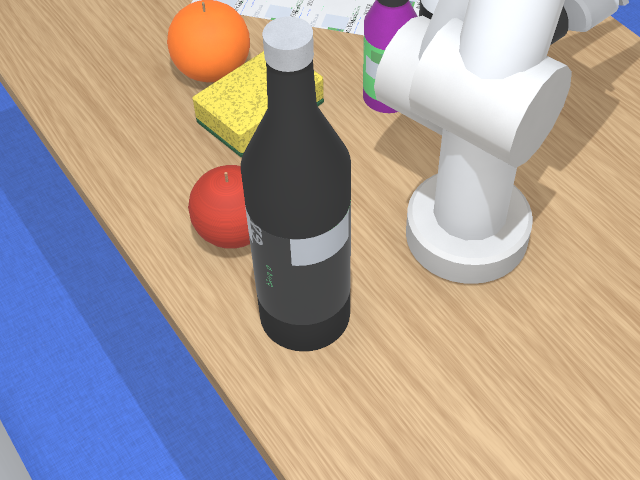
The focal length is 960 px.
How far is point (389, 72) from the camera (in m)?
0.79
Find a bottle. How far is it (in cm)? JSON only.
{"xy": [298, 200], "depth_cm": 63.6}
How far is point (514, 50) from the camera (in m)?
0.66
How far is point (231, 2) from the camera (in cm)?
105.8
